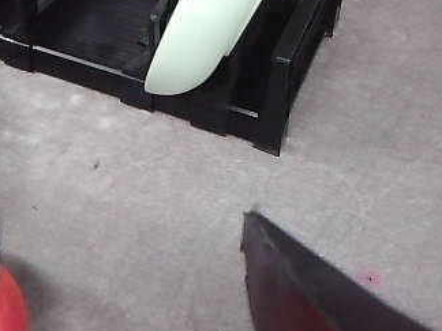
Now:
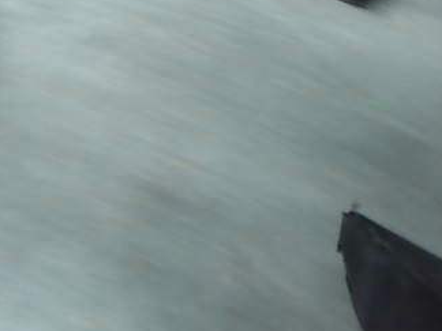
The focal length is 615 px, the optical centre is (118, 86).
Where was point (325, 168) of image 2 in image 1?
hidden
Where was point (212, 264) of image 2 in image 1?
[173, 319]
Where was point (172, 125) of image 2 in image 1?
[146, 226]
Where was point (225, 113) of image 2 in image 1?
[183, 218]
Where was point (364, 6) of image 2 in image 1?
[275, 153]
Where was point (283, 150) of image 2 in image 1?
[221, 243]
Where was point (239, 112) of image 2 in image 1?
[192, 218]
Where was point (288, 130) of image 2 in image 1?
[224, 230]
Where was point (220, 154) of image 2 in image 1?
[179, 245]
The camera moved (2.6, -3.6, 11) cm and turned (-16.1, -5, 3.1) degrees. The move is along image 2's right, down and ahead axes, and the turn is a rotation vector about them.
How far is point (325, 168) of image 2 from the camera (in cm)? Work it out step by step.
Match in image 1: hidden, so can't triangulate
Estimated depth ≈ 21.4 cm
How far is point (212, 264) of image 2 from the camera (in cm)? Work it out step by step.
Match in image 1: (173, 319)
Lens distortion: small
Corrected for the turn = (173, 319) rotated by (16.1, 5, -3.1) degrees = (230, 133)
Disparity in y = 133 - 264 = -131 px
Pixels from centre = 133 - 86 = 47 px
Depth = (focal length · move down - pixels from centre · move ahead) / disparity = (615 · (-3.6) - 47 · 11) / (-131) = (-2214 - 517) / (-131) = -2731 / (-131) = 20.8 cm
